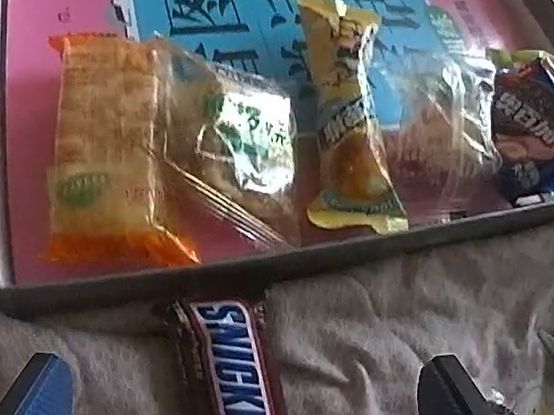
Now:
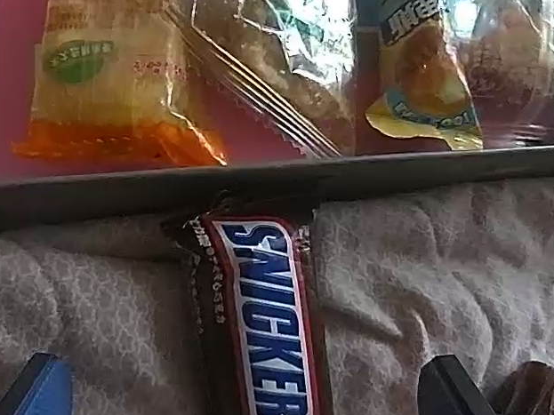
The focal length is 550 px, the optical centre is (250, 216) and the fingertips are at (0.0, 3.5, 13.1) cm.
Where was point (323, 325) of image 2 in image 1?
[280, 377]
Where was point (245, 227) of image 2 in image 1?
[214, 307]
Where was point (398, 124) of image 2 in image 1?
[333, 216]
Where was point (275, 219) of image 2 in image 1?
[236, 300]
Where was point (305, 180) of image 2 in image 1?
[257, 269]
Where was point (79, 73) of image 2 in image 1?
[84, 199]
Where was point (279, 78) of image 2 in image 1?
[235, 191]
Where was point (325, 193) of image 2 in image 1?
[276, 276]
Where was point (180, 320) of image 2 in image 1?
[170, 378]
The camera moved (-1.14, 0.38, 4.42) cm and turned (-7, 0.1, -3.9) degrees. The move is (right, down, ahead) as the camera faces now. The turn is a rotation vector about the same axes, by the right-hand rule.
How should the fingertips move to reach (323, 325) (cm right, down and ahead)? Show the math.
Same point in image 1: (280, 377)
Lens distortion: small
With the camera's turn undone = (280, 377) rotated by (7, -0.1, 3.9) degrees = (270, 308)
Parallax in x = 270 − 323 = -53 px
Pixels from centre = 270 − 250 = 20 px
Depth = (focal length × move right − pixels from centre × move ahead) ÷ parallax = (550 × (-1.14) − 20 × 4.42) ÷ (-53) = (-627 − 88.4) ÷ (-53) = -715.4 ÷ (-53) = 13.5 cm
Right of the camera = (x − centre x) × depth ÷ focal length = (323 − 250) × 13.5 ÷ 550 = 1.8 cm
Down from the camera = (y − centre y) × depth ÷ focal length = (325 − 216) × 13.5 ÷ 550 = 2.7 cm
Offset = (right, down, depth) − fingertips = (1.8, 2.7, 13.5) − (0.0, 3.5, 13.1) = (1.8, -0.8, 0.4) cm
Is that point where the fingertips would close? maybe
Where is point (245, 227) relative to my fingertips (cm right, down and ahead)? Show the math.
Same point in image 1: (214, 307)
Lens distortion: small
With the camera's turn undone = (214, 307) rotated by (7, -0.1, 3.9) degrees = (210, 236)
Parallax in x = 210 − 245 = -35 px
Pixels from centre = 210 − 250 = -40 px
Depth = (focal length × move right − pixels from centre × move ahead) ÷ parallax = (550 × (-1.14) − (-40) × 4.42) ÷ (-35) = (-627 − (-176.8)) ÷ (-35) = -450.2 ÷ (-35) = 12.9 cm
Right of the camera = (x − centre x) × depth ÷ focal length = (245 − 250) × 12.9 ÷ 550 = -0.1 cm
Down from the camera = (y − centre y) × depth ÷ focal length = (227 − 216) × 12.9 ÷ 550 = 0.3 cm
Offset = (right, down, depth) − fingertips = (-0.1, 0.3, 12.9) − (0.0, 3.5, 13.1) = (-0.1, -3.2, -0.2) cm
Is that point where the fingertips would close? no
